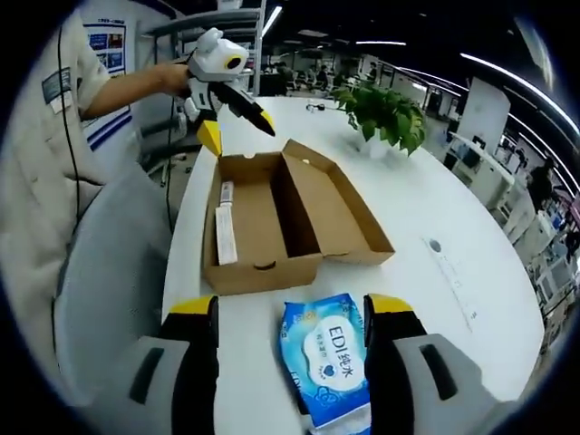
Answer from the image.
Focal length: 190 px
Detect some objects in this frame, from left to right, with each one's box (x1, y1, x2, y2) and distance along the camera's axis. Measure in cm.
gray chair: [139, 113, 201, 174]; 155.2 cm
open cardboard box: [203, 140, 394, 295]; 34.8 cm
small white box: [216, 206, 237, 266]; 27.0 cm
small white box: [219, 181, 234, 206]; 41.8 cm
green potted plant: [332, 84, 425, 155]; 51.6 cm

